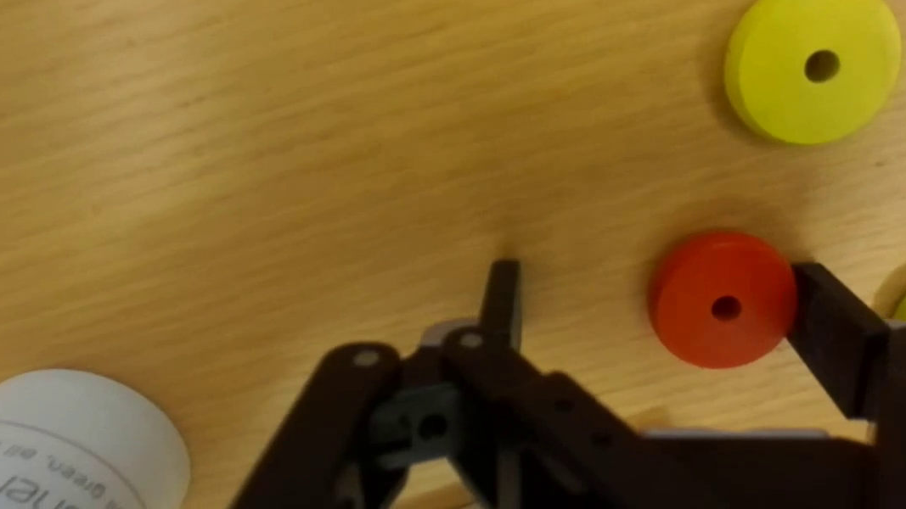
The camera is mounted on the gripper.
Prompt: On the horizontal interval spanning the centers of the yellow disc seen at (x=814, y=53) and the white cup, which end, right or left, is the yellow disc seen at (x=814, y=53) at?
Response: right

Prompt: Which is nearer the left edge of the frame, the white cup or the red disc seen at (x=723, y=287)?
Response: the white cup

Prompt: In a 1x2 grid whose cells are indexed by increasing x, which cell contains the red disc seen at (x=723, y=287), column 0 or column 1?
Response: column 1

